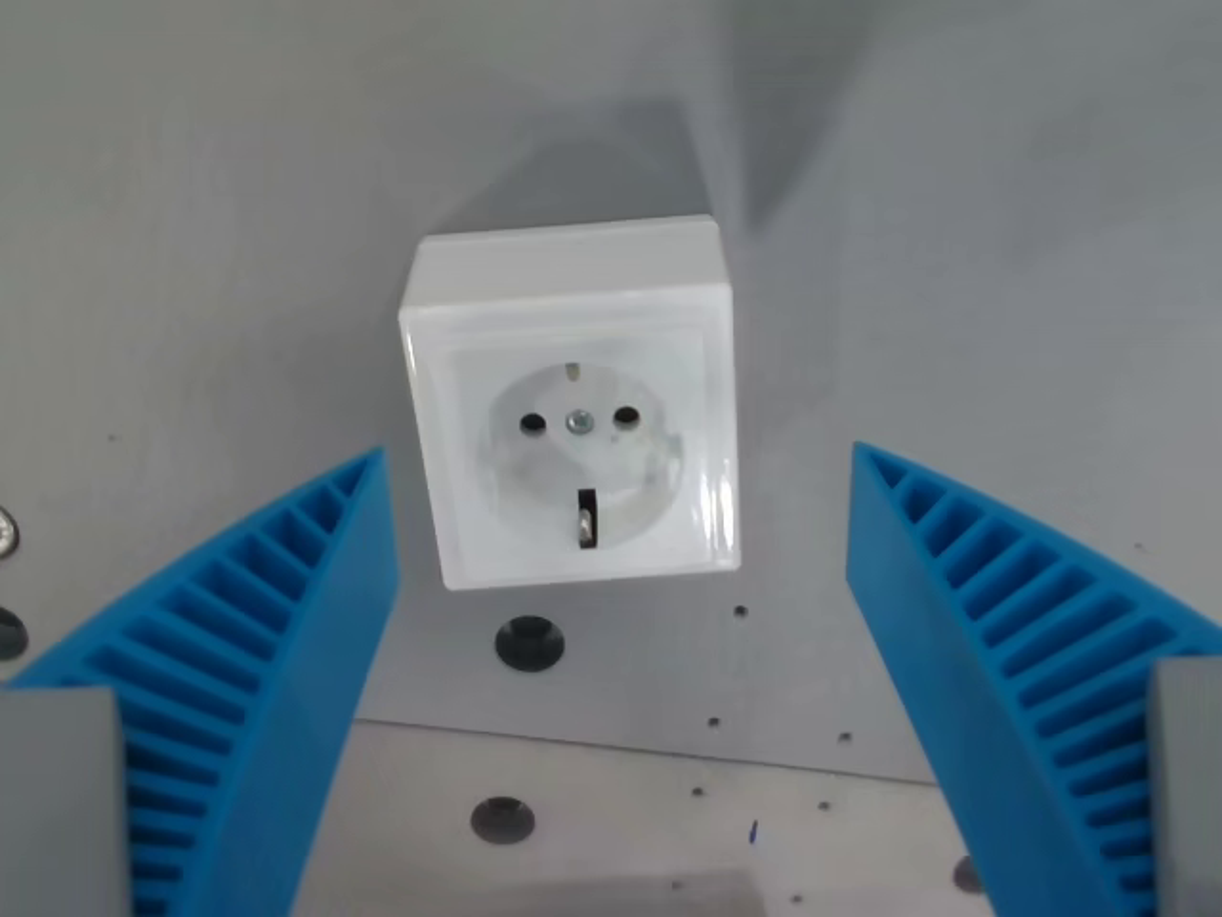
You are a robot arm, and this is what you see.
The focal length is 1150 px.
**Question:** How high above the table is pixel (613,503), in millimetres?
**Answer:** 38 mm

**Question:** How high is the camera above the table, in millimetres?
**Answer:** 245 mm

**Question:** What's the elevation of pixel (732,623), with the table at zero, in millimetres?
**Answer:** 0 mm

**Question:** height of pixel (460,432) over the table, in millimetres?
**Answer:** 46 mm

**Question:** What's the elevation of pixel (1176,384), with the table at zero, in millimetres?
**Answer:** 0 mm

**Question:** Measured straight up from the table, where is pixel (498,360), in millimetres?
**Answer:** 47 mm

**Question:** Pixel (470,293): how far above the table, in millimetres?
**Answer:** 38 mm

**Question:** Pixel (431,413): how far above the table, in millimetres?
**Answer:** 46 mm

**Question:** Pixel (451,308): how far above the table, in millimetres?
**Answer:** 43 mm

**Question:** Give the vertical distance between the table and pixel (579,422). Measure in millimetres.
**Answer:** 32 mm

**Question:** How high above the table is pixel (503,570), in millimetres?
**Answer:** 49 mm

